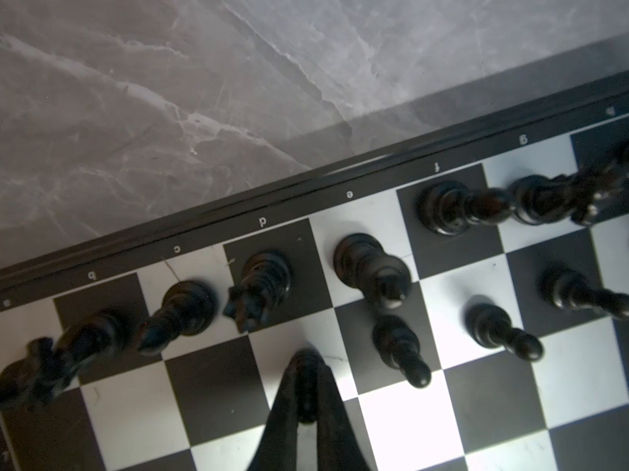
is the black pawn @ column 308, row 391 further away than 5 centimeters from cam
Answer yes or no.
Yes

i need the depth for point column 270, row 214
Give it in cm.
10.4

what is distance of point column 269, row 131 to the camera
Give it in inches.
4.8

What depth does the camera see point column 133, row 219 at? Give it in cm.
12.3

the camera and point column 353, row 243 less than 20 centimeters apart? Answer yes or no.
Yes

